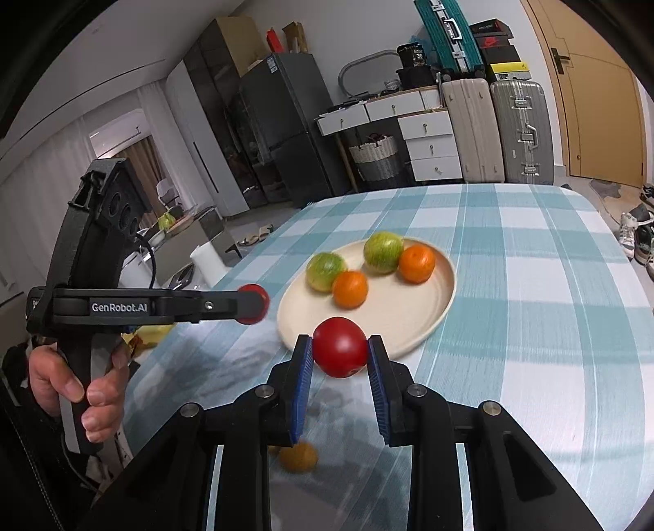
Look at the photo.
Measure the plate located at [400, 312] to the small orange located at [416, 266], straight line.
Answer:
I'd say 5.2 centimetres.
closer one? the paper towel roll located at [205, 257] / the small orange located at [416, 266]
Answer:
The small orange, I think.
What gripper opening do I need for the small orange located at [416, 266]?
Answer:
Around 3.8 centimetres across.
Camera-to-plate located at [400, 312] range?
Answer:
Approximately 24.8 centimetres.
